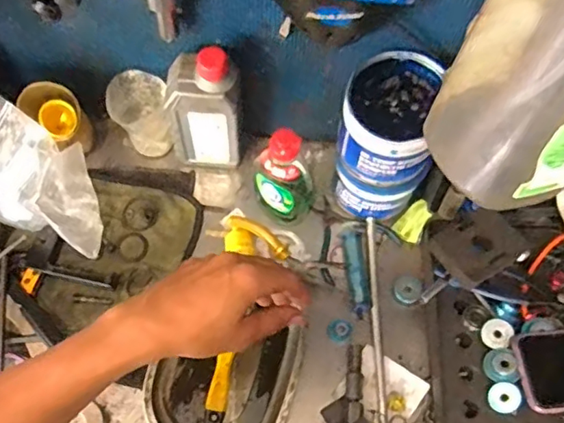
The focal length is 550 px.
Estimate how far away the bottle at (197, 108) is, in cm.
63.1
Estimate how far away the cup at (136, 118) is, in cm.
67.7
